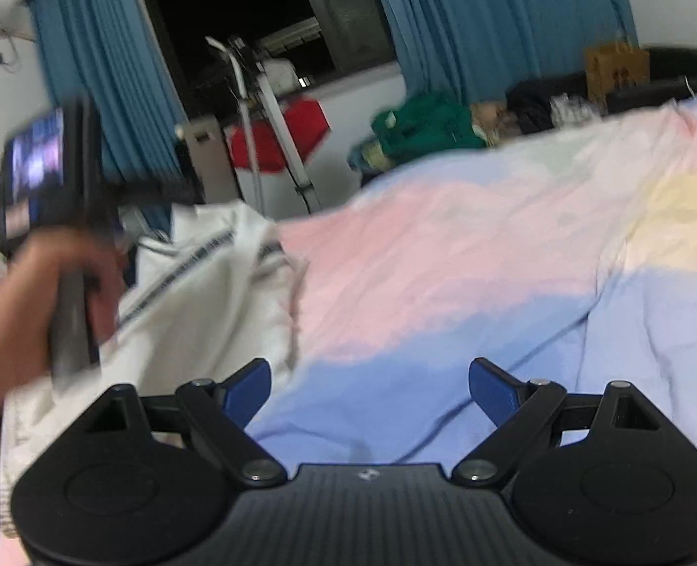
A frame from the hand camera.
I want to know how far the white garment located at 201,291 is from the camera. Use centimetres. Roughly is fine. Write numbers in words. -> Thirty-eight centimetres
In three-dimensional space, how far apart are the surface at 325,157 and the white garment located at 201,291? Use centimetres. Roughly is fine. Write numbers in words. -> One hundred fifty centimetres
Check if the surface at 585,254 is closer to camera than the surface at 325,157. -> Yep
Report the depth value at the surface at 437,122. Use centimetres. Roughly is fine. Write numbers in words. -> One hundred twenty-nine centimetres
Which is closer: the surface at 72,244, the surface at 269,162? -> The surface at 72,244
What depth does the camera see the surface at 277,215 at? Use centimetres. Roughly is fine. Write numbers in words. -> One hundred eighty-four centimetres
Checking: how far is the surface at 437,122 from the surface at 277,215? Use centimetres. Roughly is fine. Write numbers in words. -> Ninety-two centimetres
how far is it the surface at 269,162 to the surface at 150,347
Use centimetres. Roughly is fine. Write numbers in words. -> One hundred twelve centimetres
